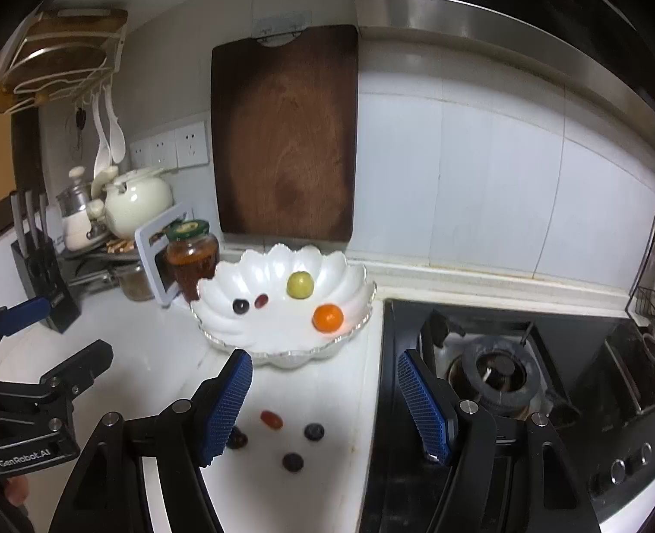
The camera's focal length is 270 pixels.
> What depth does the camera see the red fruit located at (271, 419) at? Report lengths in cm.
Around 26.0 cm
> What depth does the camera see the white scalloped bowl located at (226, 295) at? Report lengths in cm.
Around 44.2 cm
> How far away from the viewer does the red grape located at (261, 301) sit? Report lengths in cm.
Around 44.5 cm
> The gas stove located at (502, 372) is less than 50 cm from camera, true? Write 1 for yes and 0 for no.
1
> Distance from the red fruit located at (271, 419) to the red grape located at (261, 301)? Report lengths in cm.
Around 22.1 cm
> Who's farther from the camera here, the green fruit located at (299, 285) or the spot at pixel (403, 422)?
The green fruit located at (299, 285)
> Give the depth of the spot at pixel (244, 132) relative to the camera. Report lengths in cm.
Around 41.2 cm
